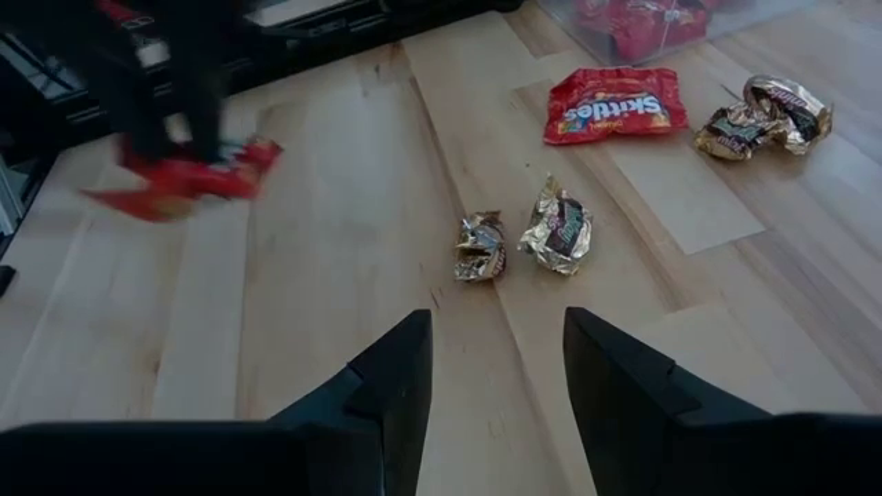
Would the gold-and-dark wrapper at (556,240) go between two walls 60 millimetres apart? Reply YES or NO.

YES.

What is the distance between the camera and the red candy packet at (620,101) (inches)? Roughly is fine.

11 inches.

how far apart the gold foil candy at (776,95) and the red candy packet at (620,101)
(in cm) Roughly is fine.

8 centimetres.

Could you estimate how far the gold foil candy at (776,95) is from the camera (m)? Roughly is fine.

0.24 metres.

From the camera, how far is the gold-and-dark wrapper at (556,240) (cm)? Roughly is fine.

22 centimetres.

